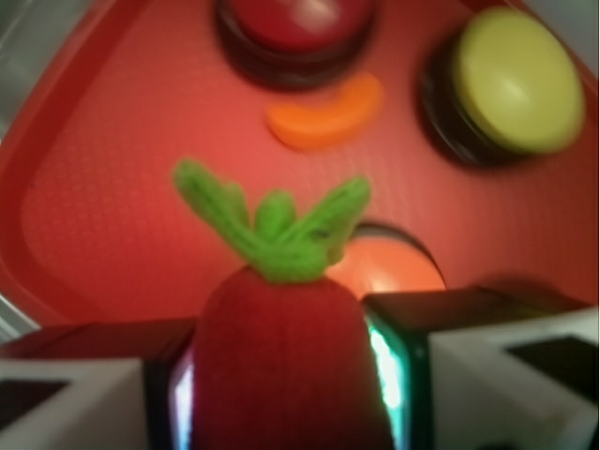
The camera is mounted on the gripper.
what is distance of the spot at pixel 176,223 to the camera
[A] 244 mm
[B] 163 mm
B
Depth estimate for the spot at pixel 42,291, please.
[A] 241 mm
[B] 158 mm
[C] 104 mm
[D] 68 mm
B
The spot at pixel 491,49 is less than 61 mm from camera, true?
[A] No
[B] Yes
A
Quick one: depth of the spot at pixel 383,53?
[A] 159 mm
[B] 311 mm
A
